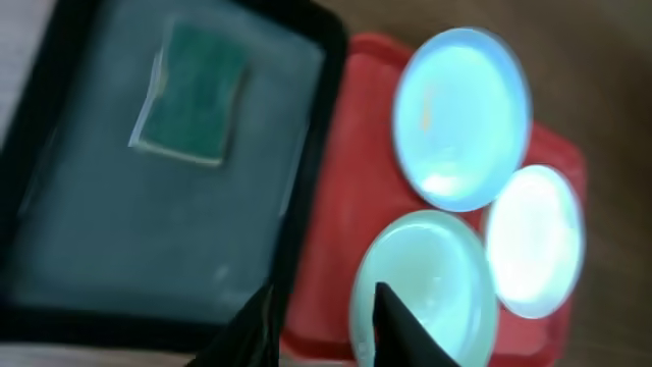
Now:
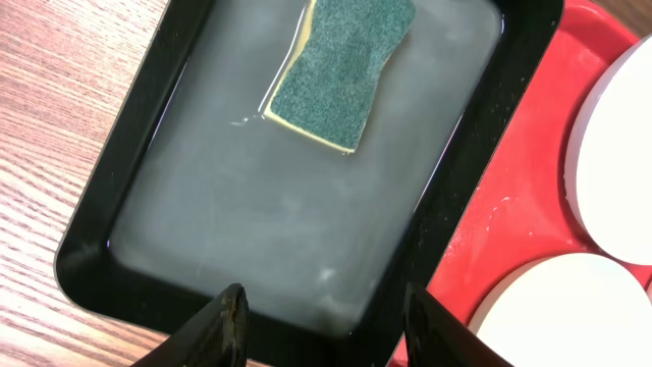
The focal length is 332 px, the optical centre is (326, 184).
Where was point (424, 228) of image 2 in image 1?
[293, 215]
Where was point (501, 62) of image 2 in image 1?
[324, 82]
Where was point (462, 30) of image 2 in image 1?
[291, 62]
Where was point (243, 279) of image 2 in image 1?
[146, 292]
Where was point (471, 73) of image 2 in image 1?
[305, 93]
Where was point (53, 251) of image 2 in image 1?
out of view
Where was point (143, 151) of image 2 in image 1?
[25, 194]
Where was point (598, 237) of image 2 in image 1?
[429, 197]
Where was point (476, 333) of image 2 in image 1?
[359, 293]
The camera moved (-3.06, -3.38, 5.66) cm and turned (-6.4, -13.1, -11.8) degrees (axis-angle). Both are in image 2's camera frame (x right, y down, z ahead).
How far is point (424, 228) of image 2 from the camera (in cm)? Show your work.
Match in image 1: (293, 215)
Lens distortion: small
With the camera's turn undone = (293, 215) rotated by (6.4, 13.1, 11.8) degrees = (367, 178)
Shift in x = 367 − 424 = -57 px
Pixels from centre = 367 − 326 = 41 px
Depth = (focal length × move right − pixels from centre × move ahead) / shift = (332 × (-3.06) − 41 × 5.66) / (-57) = (-1015.92 − 232.06) / (-57) = -1247.98 / (-57) = 21.9 cm
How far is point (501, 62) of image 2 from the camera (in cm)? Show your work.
Match in image 1: (324, 82)
Lens distortion: small
With the camera's turn undone = (324, 82) rotated by (6.4, 13.1, 11.8) degrees = (429, 46)
Shift in x = 429 − 501 = -72 px
Pixels from centre = 429 − 326 = 103 px
Depth = (focal length × move right − pixels from centre × move ahead) / shift = (332 × (-3.06) − 103 × 5.66) / (-72) = (-1015.92 − 582.98) / (-72) = -1598.9 / (-72) = 22.2 cm
